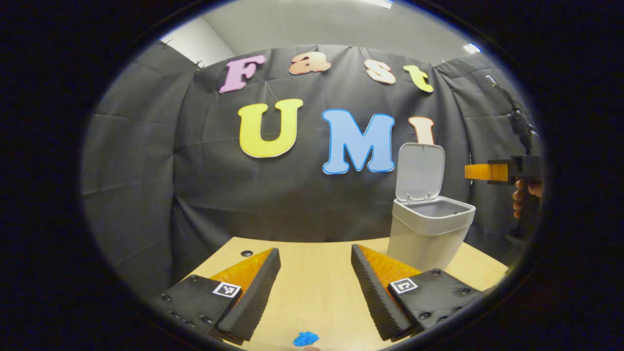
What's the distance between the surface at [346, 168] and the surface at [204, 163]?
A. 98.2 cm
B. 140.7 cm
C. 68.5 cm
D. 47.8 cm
C
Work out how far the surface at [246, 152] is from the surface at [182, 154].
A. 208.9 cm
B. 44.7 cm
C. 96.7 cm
B
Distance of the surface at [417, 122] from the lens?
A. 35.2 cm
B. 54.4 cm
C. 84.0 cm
B
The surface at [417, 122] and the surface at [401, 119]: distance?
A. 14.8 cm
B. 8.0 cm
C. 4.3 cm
B
